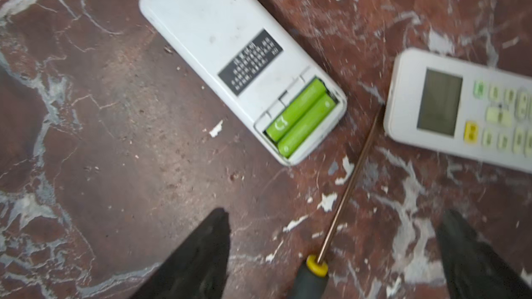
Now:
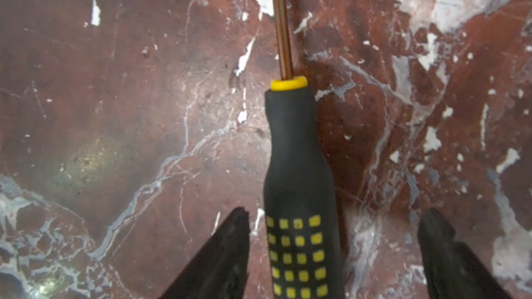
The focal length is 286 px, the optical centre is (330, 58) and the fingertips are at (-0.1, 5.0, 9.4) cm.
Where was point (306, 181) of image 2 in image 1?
out of view
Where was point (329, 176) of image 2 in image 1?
out of view
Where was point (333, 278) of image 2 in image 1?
out of view
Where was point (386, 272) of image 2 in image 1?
out of view
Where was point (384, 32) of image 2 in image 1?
[378, 261]
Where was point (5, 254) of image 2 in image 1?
out of view
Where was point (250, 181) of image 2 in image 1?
out of view
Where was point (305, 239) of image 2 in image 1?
out of view
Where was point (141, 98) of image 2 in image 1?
[210, 202]
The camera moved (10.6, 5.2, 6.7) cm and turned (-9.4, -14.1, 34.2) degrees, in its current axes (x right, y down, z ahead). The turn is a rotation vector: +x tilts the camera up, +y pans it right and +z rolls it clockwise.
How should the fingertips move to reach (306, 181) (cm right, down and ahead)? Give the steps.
In image 1: out of view, so can't triangulate
Depth by eye ≈ 9.9 cm
Right of the camera ≈ -0.8 cm
Down from the camera ≈ 4.0 cm
Offset = (right, down, depth) − fingertips = (-0.8, 4.0, 9.9) − (-0.1, 5.0, 9.4) = (-0.7, -1.0, 0.5) cm
Would closing now pinch that exact spot? maybe
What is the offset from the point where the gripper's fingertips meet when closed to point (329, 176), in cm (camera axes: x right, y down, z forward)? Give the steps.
In image 1: out of view, so can't triangulate
Depth by eye ≈ 10.5 cm
Right of the camera ≈ 0.0 cm
Down from the camera ≈ 4.0 cm
Offset = (right, down, depth) − fingertips = (0.0, 4.0, 10.5) − (-0.1, 5.0, 9.4) = (0.1, -1.0, 1.1) cm
Would closing now pinch that exact spot? maybe
